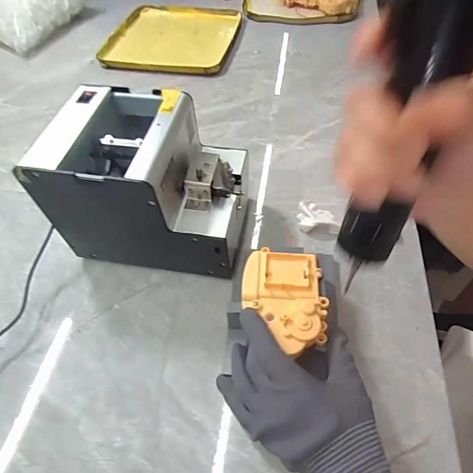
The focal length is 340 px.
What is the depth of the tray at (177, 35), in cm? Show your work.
Endpoints: (110, 35), (233, 43)
Real size: about 24.9 cm
Apparent size = sqrt((233 - 110)^2 + (43 - 35)^2) = 123 px
Distance = focal length * real size / apparent size = 340 * 24.9 / 123 = 68.8 cm
